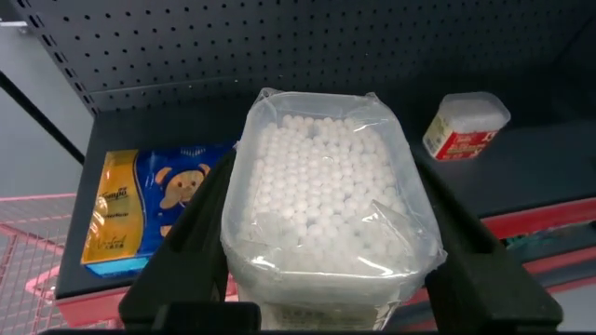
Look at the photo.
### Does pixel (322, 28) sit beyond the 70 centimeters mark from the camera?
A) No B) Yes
A

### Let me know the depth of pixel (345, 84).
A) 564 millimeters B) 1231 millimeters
A

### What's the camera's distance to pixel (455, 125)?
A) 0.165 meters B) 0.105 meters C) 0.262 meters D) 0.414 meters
D

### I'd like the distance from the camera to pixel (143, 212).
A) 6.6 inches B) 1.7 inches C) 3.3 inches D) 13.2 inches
D

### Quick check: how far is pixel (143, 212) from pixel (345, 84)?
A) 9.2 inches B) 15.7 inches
B

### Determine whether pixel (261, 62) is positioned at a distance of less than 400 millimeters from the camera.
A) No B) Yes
A

